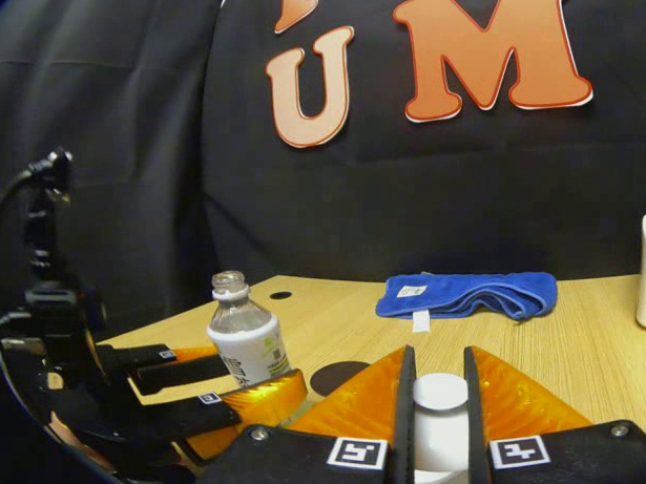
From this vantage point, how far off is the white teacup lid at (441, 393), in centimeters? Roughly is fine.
11 centimeters.

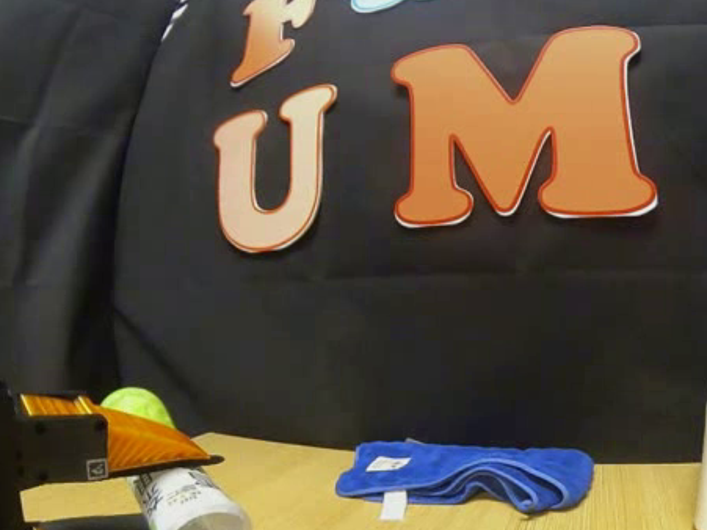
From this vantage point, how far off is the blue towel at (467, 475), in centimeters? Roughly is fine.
53 centimeters.

